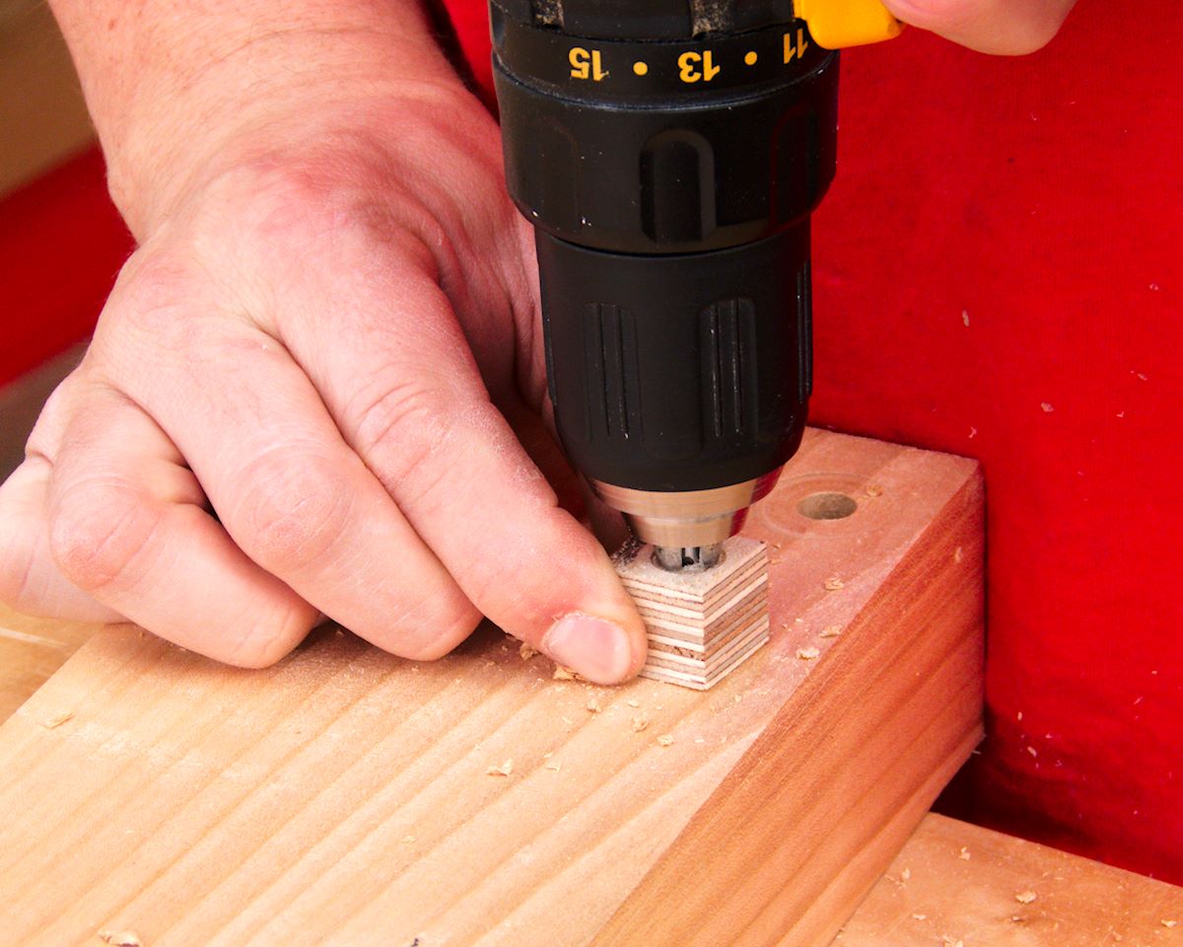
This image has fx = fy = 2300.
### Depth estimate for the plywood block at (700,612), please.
Roughly 35.7 centimeters from the viewpoint.

